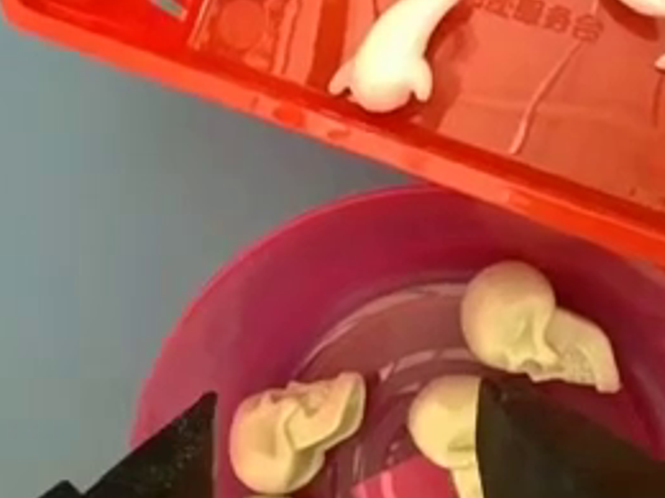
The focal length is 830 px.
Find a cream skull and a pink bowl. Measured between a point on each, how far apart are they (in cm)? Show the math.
Cream skull: at (297, 420), depth ≈ 18.0 cm
Pink bowl: at (331, 302), depth ≈ 18.8 cm
Offset in the image plane ≈ 2.6 cm
Depth offset = 18.8 - 18.0 = 0.8 cm
Straight-line distance = sqrt(offset in the image plane^2 + depth offset^2) = sqrt(2.6^2 + 0.8^2) = 2.7 cm
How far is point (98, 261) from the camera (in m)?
0.224
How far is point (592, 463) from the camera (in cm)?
7.7
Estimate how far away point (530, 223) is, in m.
0.166
